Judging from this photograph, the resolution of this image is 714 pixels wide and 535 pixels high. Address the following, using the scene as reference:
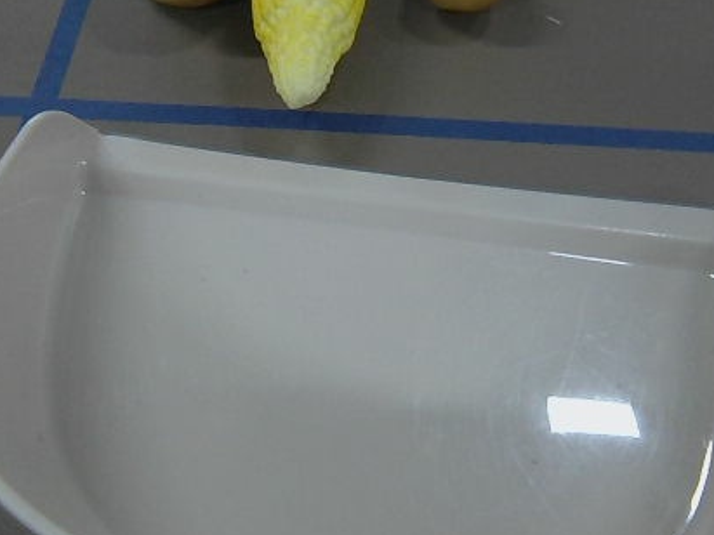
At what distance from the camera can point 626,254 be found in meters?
0.264

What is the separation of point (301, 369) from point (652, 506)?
0.102 meters

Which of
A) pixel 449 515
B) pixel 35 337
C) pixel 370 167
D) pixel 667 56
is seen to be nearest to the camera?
pixel 449 515

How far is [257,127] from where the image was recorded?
0.292m

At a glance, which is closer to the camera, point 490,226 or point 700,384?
point 700,384

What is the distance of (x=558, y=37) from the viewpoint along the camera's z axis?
33.0 centimetres

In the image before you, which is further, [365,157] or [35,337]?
[365,157]

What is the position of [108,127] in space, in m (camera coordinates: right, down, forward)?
(-0.090, -0.050, 0.288)

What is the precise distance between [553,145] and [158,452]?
174 millimetres

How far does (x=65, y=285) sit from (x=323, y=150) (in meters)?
0.100

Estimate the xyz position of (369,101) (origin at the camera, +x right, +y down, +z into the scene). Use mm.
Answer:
(4, -62, 303)

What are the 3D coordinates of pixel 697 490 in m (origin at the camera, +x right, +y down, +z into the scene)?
(0.091, 0.060, 0.220)

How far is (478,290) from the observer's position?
25.4 centimetres

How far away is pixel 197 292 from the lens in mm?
247

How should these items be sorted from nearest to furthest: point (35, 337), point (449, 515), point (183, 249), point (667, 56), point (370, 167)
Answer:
1. point (449, 515)
2. point (35, 337)
3. point (183, 249)
4. point (370, 167)
5. point (667, 56)

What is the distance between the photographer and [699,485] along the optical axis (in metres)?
0.220

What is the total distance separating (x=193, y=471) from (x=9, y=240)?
93 mm

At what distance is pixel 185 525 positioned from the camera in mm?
206

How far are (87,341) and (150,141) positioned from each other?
0.259 ft

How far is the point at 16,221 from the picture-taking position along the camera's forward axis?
0.814ft

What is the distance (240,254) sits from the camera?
0.257m

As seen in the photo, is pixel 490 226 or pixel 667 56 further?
pixel 667 56

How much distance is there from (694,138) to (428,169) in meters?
0.100
